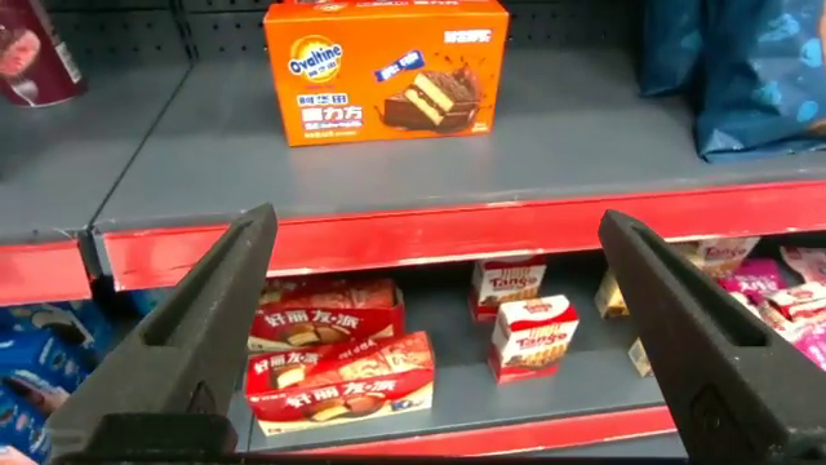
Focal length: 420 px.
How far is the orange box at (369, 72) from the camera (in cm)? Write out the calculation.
Actual size ≈ 17.8 cm
Edges: (272, 72), (500, 72)
Size in pixels = 500 - 272 = 228 px
Depth = focal length × actual size / size in pixels = 420 × 17.8 / 228 = 32.8 cm
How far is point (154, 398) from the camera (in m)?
0.07
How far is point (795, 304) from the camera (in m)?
0.65
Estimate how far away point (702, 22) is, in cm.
39.0
